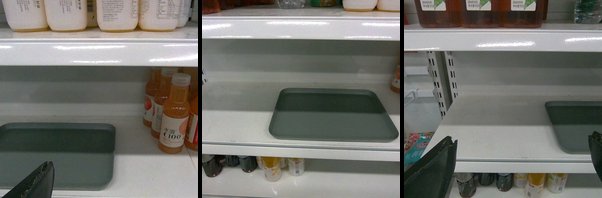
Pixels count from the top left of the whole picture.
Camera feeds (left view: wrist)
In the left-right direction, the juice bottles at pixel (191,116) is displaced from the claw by 0.17 m right.
